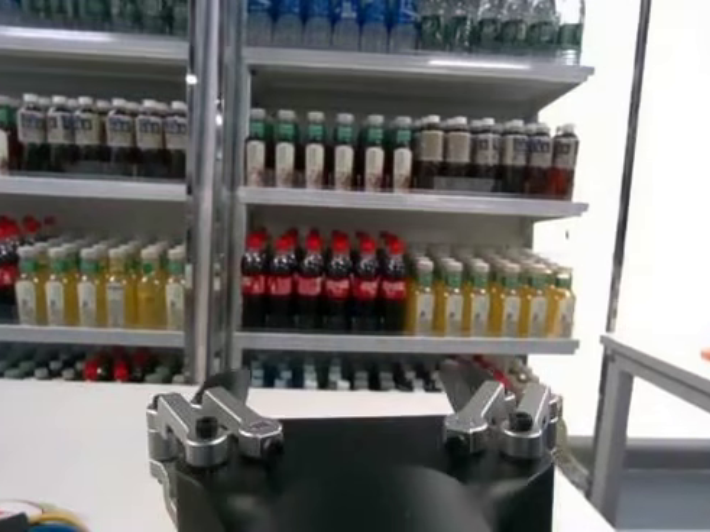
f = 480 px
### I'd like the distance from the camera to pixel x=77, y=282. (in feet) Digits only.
3.8

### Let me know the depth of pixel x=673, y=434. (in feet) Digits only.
6.9

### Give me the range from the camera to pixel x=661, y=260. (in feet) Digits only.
5.9

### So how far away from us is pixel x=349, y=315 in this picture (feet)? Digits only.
4.0

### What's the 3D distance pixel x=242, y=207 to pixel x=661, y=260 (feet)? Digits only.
5.0

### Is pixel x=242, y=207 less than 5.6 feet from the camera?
Yes

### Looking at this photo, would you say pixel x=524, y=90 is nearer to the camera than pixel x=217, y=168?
No

